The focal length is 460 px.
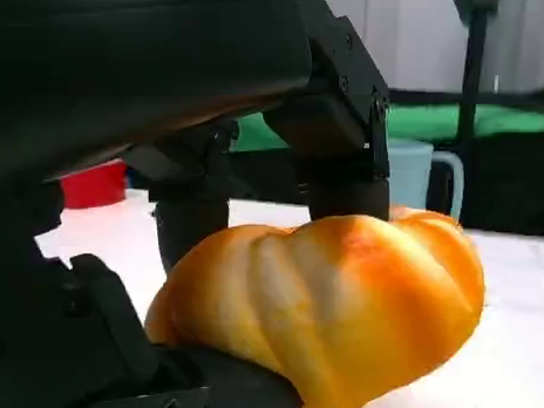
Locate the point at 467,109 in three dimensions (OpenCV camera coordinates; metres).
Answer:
(0.308, -0.150, 0.705)

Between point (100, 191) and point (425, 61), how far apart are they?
1.792m

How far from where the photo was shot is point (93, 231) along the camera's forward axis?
19.18 inches

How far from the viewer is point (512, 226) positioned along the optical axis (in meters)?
0.632

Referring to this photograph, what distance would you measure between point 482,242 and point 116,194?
1.419ft

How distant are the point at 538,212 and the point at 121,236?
549 millimetres

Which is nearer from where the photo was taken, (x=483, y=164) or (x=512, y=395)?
(x=512, y=395)

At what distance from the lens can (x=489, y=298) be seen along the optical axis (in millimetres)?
321

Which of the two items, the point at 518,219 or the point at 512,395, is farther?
the point at 518,219

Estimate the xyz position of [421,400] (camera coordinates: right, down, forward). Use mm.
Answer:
(72, 95, 215)

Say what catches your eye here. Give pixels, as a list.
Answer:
- mug (425, 177)
- bread (331, 306)

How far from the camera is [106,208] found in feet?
1.880

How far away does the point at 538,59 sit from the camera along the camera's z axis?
1713mm

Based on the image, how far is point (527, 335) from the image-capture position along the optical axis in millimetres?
270

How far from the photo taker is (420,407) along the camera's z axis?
0.687ft

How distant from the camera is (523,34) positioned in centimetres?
170.2

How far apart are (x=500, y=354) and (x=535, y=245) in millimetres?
233
